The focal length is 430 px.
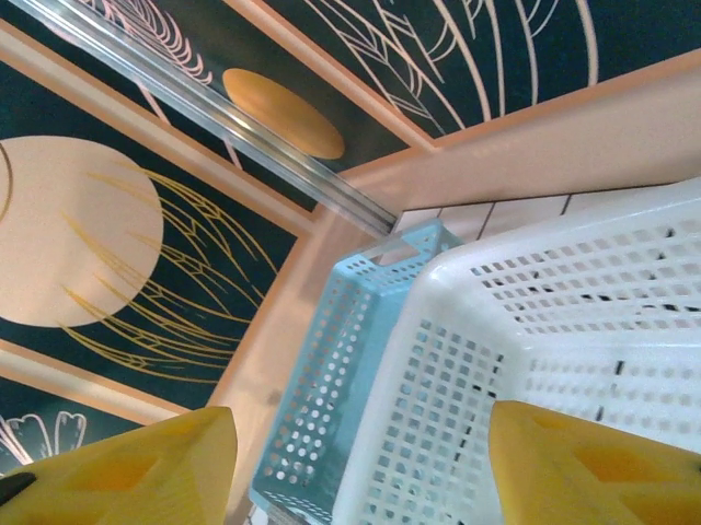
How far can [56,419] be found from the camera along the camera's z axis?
0.575 m

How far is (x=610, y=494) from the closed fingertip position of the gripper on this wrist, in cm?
4.9

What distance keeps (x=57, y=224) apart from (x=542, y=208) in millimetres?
588

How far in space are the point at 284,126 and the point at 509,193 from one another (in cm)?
31.4

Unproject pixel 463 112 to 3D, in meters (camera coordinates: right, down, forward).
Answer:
(0.097, -0.132, 0.368)

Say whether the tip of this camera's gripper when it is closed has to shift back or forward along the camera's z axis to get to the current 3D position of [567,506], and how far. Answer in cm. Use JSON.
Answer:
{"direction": "back", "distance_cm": 3.3}

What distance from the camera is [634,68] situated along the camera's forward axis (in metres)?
0.248

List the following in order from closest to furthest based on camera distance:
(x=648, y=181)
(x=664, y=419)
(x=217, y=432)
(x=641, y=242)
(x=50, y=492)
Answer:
(x=50, y=492) < (x=217, y=432) < (x=641, y=242) < (x=664, y=419) < (x=648, y=181)

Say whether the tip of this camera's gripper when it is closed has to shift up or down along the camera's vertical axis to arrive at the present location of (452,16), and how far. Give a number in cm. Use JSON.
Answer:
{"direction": "up", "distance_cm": 19.7}

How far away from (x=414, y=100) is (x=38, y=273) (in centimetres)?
51.7

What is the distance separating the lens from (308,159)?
2.137 ft

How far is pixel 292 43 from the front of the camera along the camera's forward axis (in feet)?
1.291

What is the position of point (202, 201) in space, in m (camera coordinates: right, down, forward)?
(-0.216, -0.095, 0.630)

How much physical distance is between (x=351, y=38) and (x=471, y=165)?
174 millimetres

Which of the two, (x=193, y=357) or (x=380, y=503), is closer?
(x=380, y=503)

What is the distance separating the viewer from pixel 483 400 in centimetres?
33.3

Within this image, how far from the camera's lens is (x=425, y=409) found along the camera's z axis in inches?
12.53

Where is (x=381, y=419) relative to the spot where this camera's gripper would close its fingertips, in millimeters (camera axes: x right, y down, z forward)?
(20, 74, 215)

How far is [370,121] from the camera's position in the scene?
0.462 metres

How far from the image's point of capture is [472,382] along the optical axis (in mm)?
335

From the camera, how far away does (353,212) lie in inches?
27.88

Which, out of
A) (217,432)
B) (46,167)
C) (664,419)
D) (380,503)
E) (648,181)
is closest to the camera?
(217,432)

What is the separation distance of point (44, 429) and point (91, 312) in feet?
0.541

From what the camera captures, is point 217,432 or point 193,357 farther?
point 193,357

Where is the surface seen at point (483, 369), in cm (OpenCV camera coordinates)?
(10.5, 8.0, 33.9)

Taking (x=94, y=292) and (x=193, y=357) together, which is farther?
(x=193, y=357)

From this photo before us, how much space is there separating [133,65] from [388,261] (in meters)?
0.415
